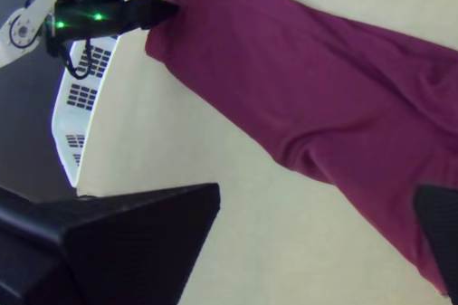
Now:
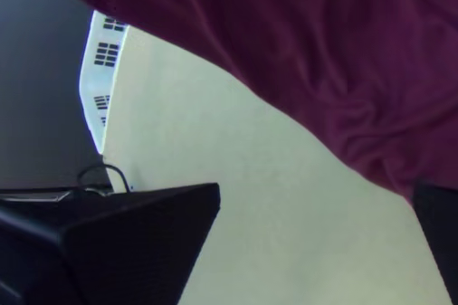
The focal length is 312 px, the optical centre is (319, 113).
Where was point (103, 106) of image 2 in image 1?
[74, 144]
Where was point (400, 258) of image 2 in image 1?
[326, 229]
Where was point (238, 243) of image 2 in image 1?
[204, 242]
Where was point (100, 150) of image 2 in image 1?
[74, 184]
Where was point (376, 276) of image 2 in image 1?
[310, 247]
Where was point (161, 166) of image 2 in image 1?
[137, 188]
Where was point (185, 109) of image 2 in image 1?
[160, 138]
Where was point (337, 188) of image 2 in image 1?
[278, 183]
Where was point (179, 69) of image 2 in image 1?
[156, 106]
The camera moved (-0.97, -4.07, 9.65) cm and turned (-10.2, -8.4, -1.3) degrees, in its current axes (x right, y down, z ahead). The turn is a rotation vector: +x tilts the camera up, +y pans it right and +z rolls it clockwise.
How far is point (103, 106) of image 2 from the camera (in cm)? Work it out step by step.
Same point in image 1: (74, 144)
Lens distortion: too large to triangulate
Depth ≈ 78.3 cm
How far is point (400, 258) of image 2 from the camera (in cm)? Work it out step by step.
Same point in image 1: (326, 229)
Lens distortion: too large to triangulate
Depth ≈ 19.3 cm
